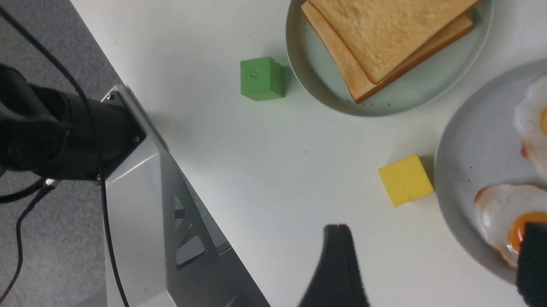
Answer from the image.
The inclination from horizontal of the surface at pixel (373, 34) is 5 degrees.
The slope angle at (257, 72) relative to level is 2 degrees.
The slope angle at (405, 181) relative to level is 1 degree.
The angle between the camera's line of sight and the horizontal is 65 degrees.
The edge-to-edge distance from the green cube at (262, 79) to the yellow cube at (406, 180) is 130 millimeters.
